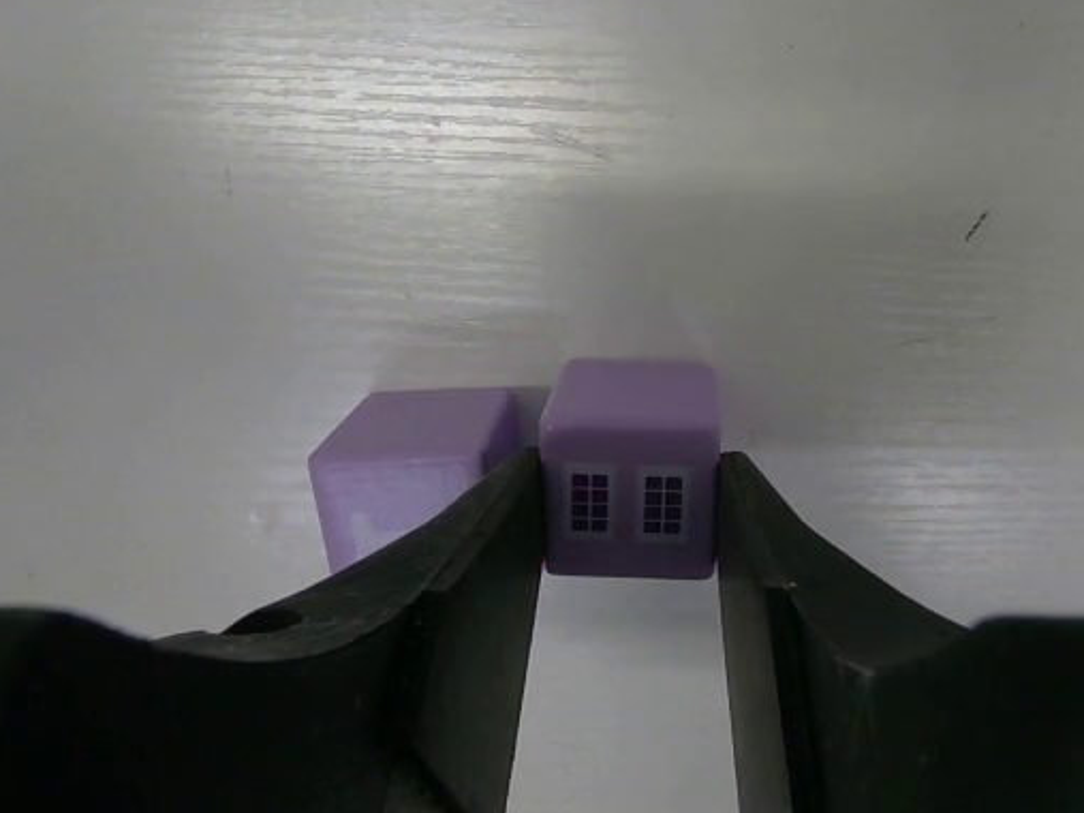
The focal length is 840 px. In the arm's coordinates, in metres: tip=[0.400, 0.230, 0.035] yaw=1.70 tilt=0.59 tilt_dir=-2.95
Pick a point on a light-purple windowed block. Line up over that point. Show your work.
Light-purple windowed block: pixel (629, 465)
Where the gripper would land: (629, 469)
Gap right in the picture: about 0.001 m
Gap up in the picture: about 0.006 m
Picture right, in the arm's axes = (cos(yaw), sin(yaw)) = (cos(1.70), sin(1.70)) = (-0.129, 0.992)
Picture up, in the arm's axes = (-sin(yaw), cos(yaw)) = (-0.992, -0.129)
Move = gap right * picture right + gap up * picture up = 0.001 * (-0.129, 0.992) + 0.006 * (-0.992, -0.129) = (-0.006, 0.000) m
Goal = tip + move = (0.400, 0.230) + (-0.006, 0.000) = (0.394, 0.230) m
Distance to move = sqrt((-0.006)^2 + 0.000^2) = 0.006 m
Lined up before moving (within 0.02 m)? 0.006 < 0.02, so yes
